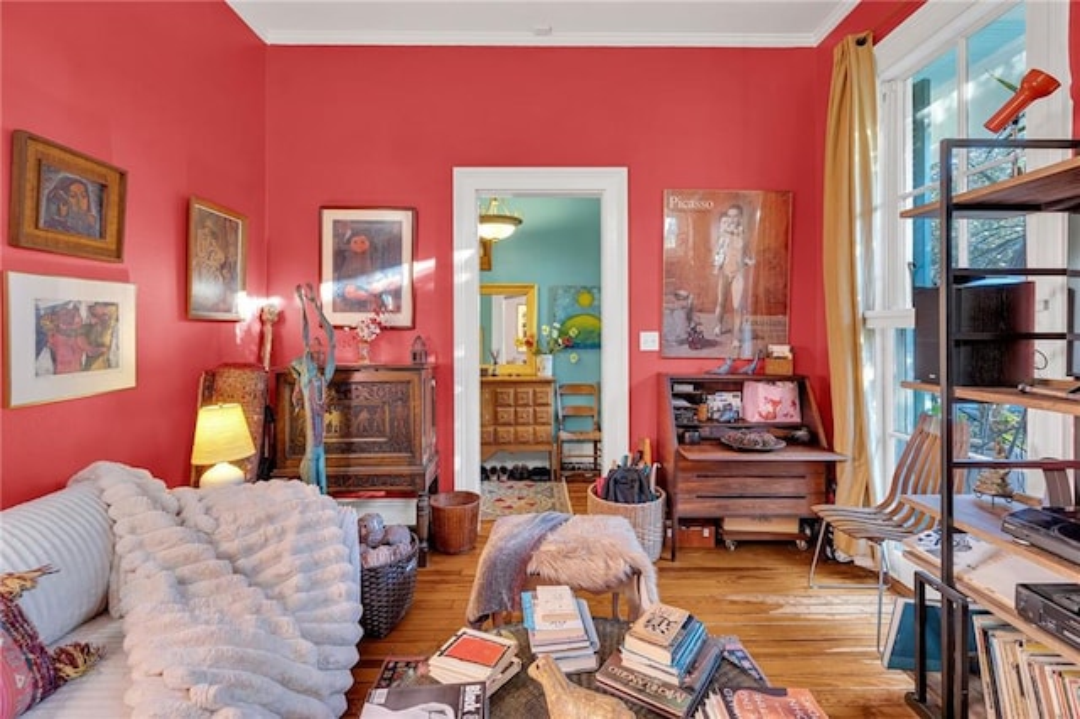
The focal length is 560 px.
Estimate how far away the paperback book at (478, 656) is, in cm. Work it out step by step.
Edges: (429, 659), (517, 652)
Physical span: about 22.0 cm
Span in the image = sqrt((517 - 429)^2 + (659 - 652)^2) = 88 px
Distance = focal length * physical span / span in the image = 560 * 22.0 / 88 = 140.0 cm
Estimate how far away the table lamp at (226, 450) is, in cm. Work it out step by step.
Edges: (221, 402), (221, 485)
Physical span: about 36.3 cm
Span in the image = 485 - 402 = 83 px
Distance = focal length * physical span / span in the image = 560 * 36.3 / 83 = 244.9 cm
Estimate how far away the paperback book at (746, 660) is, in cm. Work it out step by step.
Edges: (727, 635), (765, 685)
Physical span: about 16.6 cm
Span in the image = sqrt((765 - 727)^2 + (685 - 635)^2) = 63 px
Distance = focal length * physical span / span in the image = 560 * 16.6 / 63 = 147.6 cm
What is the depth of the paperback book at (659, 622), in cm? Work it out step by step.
Edges: (627, 633), (691, 616)
Physical span: about 16.6 cm
Span in the image = sqrt((691 - 627)^2 + (633 - 616)^2) = 66 px
Distance = focal length * physical span / span in the image = 560 * 16.6 / 66 = 140.8 cm
